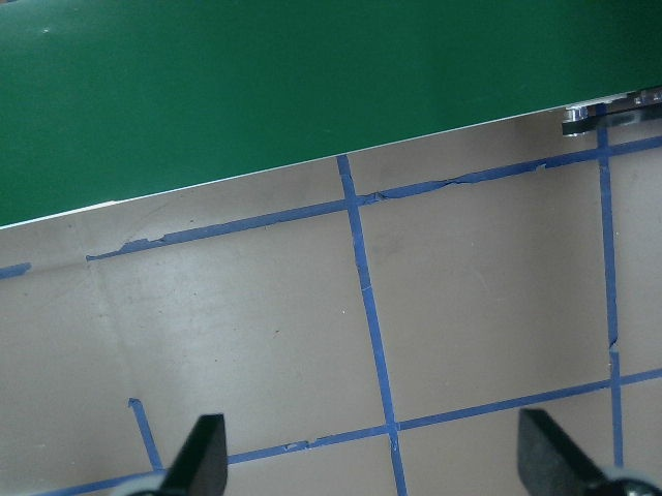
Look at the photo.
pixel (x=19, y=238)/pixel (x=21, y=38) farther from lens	Pixel (x=19, y=238).
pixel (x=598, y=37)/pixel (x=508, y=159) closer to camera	Pixel (x=598, y=37).
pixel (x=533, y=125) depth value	17 inches.
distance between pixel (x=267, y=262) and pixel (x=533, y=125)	11 inches.
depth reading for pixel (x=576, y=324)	19 inches.
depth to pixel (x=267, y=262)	18 inches.
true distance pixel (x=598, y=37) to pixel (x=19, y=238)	20 inches.
